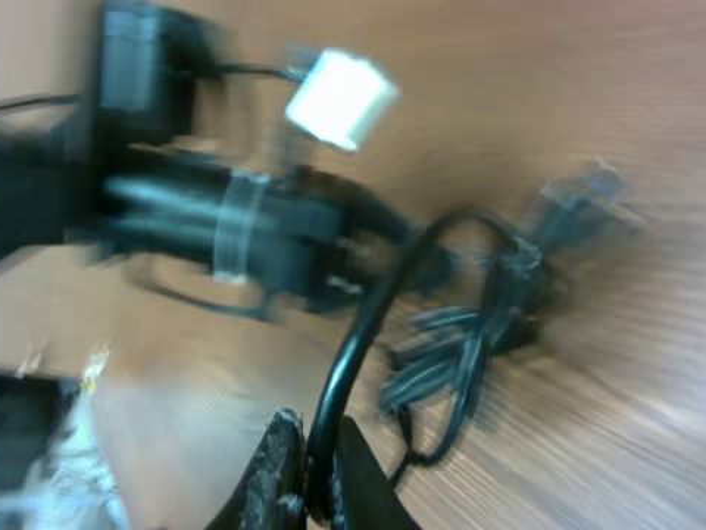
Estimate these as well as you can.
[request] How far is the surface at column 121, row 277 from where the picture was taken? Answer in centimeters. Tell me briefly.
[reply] 84.2 cm from the camera.
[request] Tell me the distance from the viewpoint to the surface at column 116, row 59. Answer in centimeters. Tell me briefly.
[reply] 21.4 cm, roughly.
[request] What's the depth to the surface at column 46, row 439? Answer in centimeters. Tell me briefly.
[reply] Its depth is about 305.5 cm.
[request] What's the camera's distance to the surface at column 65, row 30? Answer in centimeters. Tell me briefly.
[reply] I'd estimate 66.3 cm.
